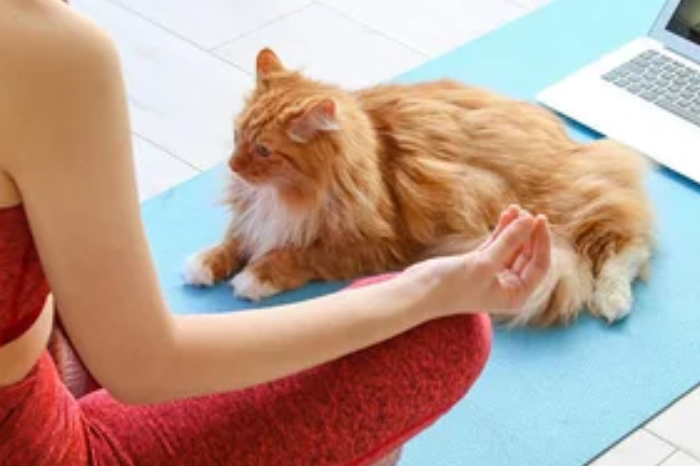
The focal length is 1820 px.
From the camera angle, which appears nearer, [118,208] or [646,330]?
[118,208]

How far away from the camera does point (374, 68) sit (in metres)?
2.66

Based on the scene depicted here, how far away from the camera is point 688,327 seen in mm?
2190

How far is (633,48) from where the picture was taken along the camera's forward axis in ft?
8.72

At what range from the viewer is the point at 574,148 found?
2297 millimetres

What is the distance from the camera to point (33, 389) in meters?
1.53

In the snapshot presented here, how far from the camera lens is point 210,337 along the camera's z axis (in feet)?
4.89

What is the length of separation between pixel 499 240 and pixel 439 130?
0.55 m

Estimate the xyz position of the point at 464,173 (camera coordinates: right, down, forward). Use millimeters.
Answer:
(136, -71, 2165)

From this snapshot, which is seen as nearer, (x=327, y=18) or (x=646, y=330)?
(x=646, y=330)

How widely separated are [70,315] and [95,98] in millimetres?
187

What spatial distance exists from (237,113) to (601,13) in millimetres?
766

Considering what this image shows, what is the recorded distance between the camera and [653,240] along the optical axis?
2300mm

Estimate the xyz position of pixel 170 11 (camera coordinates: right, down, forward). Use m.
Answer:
(-0.27, -0.33, 2.77)

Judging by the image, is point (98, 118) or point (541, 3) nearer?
point (98, 118)

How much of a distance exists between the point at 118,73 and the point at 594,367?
94 centimetres

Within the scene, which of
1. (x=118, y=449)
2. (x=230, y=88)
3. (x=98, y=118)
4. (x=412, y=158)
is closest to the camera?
(x=98, y=118)

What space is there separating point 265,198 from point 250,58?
567 mm

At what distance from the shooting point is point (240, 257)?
2216mm

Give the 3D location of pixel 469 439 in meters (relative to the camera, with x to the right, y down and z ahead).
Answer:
(0.13, 0.23, 2.00)

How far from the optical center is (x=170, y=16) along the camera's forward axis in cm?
276

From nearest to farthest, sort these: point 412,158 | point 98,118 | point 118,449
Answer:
point 98,118 → point 118,449 → point 412,158

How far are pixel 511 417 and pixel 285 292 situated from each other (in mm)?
336
